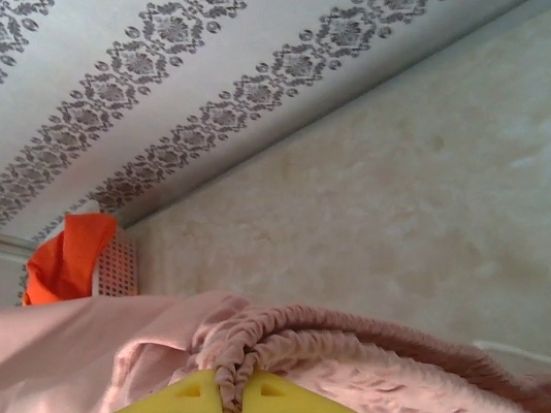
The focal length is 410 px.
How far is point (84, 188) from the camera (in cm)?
68.2
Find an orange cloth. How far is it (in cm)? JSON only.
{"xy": [61, 266], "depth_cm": 58.7}
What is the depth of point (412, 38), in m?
0.423
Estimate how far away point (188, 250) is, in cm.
63.5
